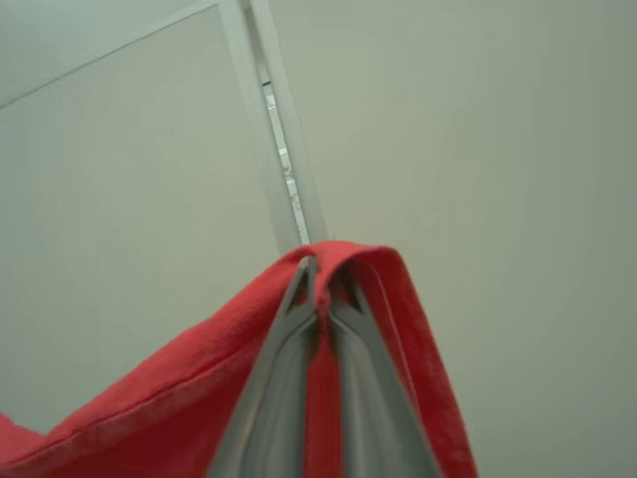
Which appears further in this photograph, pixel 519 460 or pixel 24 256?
pixel 24 256

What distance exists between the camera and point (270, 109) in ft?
1.716

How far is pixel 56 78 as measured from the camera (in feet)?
2.029

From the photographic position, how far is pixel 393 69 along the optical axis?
49.0 centimetres

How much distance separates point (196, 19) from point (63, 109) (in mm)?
315

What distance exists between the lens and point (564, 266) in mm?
448

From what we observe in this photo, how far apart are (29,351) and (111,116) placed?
1.590 feet

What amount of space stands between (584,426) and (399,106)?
514 millimetres

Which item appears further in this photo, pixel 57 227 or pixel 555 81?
pixel 57 227

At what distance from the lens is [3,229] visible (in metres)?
0.634

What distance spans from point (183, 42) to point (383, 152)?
15.78 inches

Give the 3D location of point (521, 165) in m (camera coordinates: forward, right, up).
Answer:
(0.456, 0.281, 0.102)

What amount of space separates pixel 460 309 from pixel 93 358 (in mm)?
634

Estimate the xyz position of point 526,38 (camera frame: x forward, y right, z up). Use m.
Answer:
(0.451, 0.290, 0.280)

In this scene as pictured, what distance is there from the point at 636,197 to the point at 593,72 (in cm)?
17.7

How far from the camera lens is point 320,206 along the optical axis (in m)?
0.511

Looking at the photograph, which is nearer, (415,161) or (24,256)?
(415,161)

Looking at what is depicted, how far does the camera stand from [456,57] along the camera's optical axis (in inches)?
18.53

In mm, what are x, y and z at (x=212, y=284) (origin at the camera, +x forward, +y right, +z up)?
(536, -174, -75)

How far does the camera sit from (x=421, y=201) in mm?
485

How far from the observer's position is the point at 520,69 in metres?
0.455
